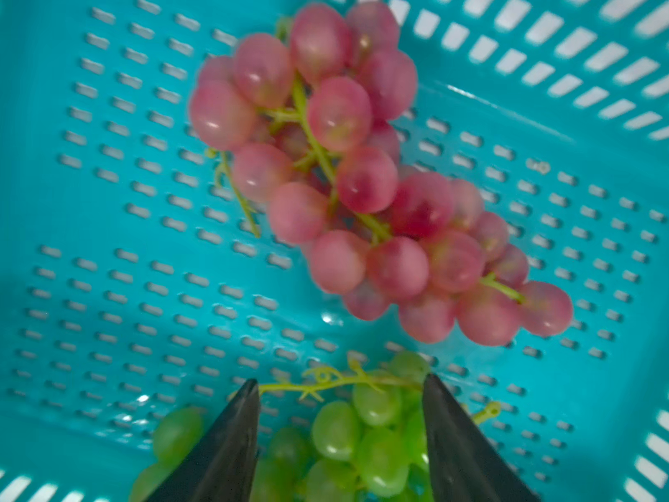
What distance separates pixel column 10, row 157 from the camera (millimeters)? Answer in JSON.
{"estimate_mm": 110}
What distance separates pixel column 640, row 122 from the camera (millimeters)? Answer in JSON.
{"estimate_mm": 102}
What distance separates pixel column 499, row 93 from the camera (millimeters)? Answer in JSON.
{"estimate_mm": 107}
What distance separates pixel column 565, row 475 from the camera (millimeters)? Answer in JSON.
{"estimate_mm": 141}
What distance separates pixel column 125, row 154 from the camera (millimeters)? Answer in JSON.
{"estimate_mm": 113}
